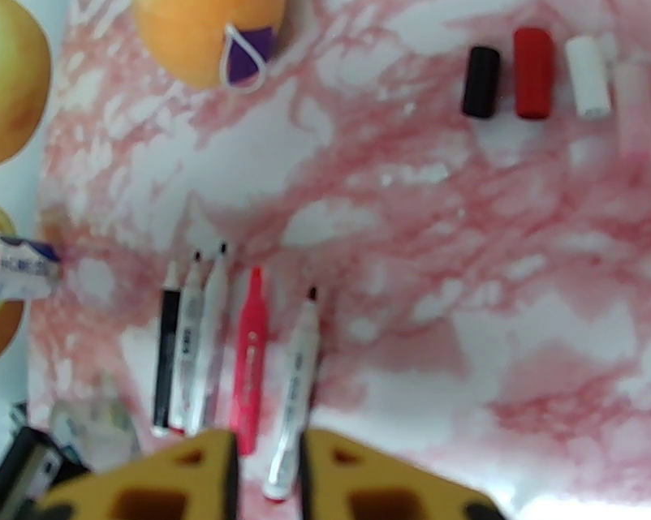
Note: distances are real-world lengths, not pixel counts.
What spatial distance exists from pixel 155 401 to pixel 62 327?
232 millimetres

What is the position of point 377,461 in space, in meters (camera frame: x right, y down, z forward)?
(0.009, 0.032, 0.080)

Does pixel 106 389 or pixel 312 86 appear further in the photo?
pixel 106 389

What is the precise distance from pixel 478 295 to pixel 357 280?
0.07 m

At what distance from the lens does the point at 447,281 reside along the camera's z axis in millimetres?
242

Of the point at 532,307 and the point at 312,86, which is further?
the point at 312,86

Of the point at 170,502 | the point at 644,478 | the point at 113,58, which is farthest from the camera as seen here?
the point at 113,58

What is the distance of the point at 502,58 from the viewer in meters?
0.22

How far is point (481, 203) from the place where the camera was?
23.2 centimetres

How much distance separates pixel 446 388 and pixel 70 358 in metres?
0.43

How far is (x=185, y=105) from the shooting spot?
0.40m

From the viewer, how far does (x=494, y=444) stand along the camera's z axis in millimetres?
219

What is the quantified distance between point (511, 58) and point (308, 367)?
0.18 m

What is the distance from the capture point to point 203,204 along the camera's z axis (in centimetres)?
37.0

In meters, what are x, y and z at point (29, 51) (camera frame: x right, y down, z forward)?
(-0.434, -0.299, 0.668)

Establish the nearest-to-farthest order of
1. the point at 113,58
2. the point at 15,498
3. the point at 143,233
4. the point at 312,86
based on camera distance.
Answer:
1. the point at 15,498
2. the point at 312,86
3. the point at 143,233
4. the point at 113,58

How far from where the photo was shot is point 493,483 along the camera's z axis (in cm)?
21.7

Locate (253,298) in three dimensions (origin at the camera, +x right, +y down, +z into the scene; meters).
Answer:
(-0.041, 0.023, 0.314)

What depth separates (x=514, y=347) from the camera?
0.715ft

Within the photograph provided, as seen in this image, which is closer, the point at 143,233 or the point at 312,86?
the point at 312,86

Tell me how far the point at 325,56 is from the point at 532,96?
139 mm

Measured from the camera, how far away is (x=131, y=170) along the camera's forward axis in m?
0.45

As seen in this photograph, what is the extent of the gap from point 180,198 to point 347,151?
0.16 metres
